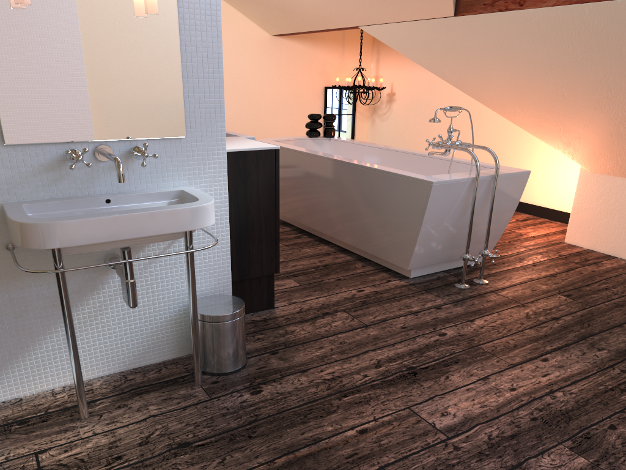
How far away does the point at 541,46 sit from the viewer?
335cm

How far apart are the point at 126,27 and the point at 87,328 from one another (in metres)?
1.11

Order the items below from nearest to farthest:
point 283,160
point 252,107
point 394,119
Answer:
point 283,160, point 252,107, point 394,119

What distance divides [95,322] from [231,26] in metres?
4.28

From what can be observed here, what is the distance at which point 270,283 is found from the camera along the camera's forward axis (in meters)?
2.80

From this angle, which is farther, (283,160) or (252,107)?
(252,107)

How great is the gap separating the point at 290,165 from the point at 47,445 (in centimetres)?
272

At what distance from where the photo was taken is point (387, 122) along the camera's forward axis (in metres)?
6.44

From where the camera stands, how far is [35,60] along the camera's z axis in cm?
171

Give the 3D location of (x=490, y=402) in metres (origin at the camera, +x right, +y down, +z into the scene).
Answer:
(0.68, 0.56, 2.08)

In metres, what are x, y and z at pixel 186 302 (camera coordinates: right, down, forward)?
(-0.54, 0.19, 2.29)

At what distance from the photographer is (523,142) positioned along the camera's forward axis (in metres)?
4.91

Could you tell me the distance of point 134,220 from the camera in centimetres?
170

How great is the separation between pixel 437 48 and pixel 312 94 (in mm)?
2394

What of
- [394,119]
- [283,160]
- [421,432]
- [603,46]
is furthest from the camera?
[394,119]

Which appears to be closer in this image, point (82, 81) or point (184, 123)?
point (82, 81)

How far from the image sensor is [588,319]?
2809 mm

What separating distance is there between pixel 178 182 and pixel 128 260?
48 centimetres

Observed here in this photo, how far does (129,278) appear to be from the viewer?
1.82 metres

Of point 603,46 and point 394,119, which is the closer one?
point 603,46

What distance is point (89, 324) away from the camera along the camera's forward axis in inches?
82.6

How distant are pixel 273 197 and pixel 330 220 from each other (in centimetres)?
119

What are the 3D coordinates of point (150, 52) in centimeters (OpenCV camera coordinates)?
(-57, -71, 189)
